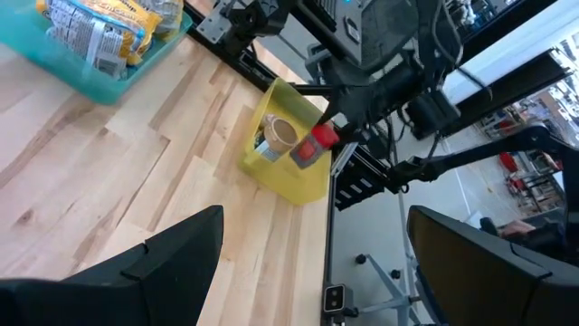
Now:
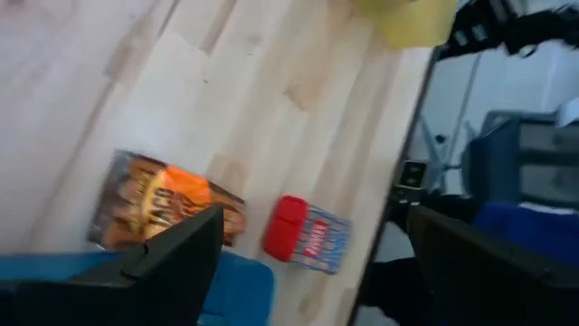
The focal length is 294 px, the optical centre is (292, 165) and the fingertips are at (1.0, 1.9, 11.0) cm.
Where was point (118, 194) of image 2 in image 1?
out of view
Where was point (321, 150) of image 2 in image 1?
[250, 290]
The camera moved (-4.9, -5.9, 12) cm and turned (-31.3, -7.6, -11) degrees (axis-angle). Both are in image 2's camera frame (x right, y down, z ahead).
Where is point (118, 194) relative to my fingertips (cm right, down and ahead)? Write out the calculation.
Match in image 1: out of view, so can't triangulate
Depth by eye ≈ 23.3 cm
Right of the camera = (x - centre x) · depth / focal length = (118 - 292) · 23.3 / 294 = -13.8 cm
Down from the camera = (y - centre y) · depth / focal length = (194 - 165) · 23.3 / 294 = 2.3 cm
From the fingertips = (right, down, depth) - fingertips = (-13.8, 2.3, 23.3) - (1.0, 1.9, 11.0) = (-14.8, 0.4, 12.3) cm
Is that point where the fingertips would close? no
